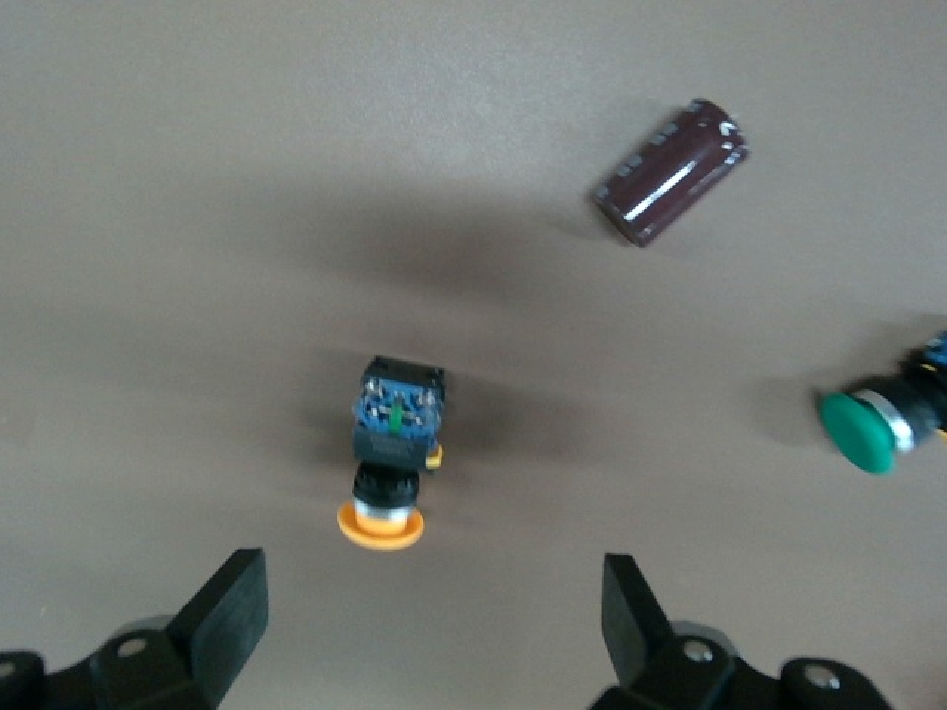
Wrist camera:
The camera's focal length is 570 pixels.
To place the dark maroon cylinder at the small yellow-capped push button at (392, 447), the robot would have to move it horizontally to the left in the image.
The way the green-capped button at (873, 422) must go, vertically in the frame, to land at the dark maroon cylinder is up.
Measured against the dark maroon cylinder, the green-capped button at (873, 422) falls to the right in the image.
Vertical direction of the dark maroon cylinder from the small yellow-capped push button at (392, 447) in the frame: up
